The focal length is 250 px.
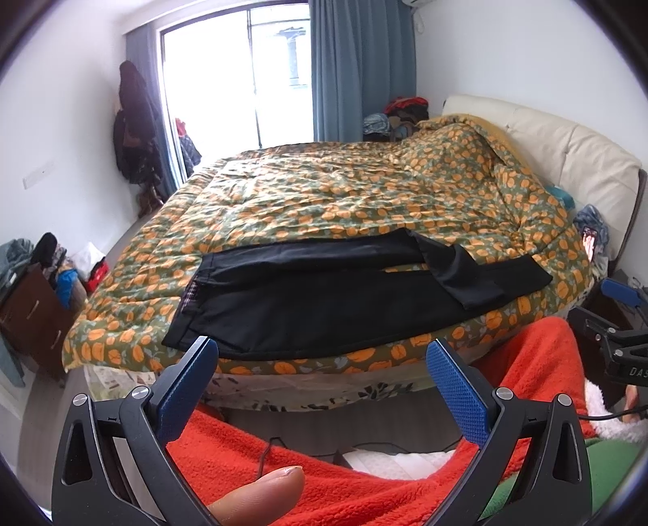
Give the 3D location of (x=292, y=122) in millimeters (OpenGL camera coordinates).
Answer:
(-363, 1832, -2769)

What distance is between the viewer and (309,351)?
42.0 cm

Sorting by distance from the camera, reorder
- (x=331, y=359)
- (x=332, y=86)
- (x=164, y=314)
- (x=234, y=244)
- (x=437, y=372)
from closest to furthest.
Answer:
(x=437, y=372) → (x=331, y=359) → (x=164, y=314) → (x=234, y=244) → (x=332, y=86)

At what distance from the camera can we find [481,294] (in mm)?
473

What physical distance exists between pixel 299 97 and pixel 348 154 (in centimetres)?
178.1

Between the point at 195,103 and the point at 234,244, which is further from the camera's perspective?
the point at 195,103

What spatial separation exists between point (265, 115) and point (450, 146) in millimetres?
2446

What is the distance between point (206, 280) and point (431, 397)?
2.770 feet

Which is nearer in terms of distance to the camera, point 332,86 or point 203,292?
point 203,292

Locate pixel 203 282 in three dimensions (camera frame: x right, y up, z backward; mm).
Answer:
(-282, -35, -556)

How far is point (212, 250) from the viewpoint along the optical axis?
73.1 cm

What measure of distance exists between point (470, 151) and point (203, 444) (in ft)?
5.106

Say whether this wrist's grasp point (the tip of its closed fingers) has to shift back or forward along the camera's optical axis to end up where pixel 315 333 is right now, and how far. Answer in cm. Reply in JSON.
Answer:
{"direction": "forward", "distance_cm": 31.3}

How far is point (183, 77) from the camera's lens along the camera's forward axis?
224.6 cm

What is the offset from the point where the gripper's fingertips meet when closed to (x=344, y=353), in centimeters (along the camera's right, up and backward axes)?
(4.1, -11.7, -29.2)

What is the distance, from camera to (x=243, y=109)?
266.8 cm

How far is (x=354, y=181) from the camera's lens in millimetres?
1139

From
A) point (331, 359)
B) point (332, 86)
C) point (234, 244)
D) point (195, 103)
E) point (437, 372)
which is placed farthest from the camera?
point (195, 103)

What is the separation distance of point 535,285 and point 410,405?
0.582 metres

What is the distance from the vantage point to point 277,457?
255 millimetres

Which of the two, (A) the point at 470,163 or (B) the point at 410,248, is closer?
(B) the point at 410,248

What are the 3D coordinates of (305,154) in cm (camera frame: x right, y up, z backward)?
(-10.6, 78.1, -160.3)

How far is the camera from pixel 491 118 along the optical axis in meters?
1.067

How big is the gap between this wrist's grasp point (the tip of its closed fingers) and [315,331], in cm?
32.8

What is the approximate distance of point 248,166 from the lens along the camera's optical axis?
147.6cm

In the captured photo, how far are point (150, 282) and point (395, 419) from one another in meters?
0.904

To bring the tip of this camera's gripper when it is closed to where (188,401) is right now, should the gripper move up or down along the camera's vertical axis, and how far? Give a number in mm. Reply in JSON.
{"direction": "down", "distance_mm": 20}
